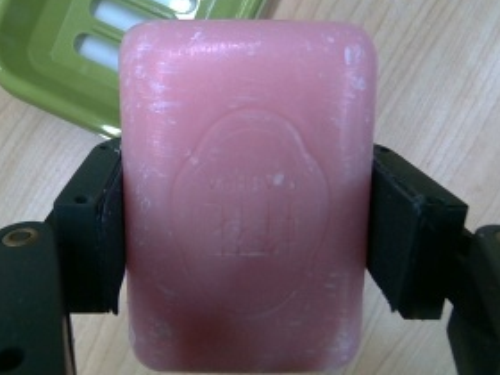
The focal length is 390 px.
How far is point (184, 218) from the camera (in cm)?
7.0
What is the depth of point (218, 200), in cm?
6.9
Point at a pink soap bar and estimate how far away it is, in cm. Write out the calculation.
Pixel: (249, 93)
Edge pixels: (125, 197), (368, 197)
Apparent size = 368 − 125 = 243 px
Real size ≈ 4.6 cm
Depth = focal length × real size / apparent size = 390 × 4.6 / 243 = 7.4 cm
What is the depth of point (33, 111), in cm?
18.5
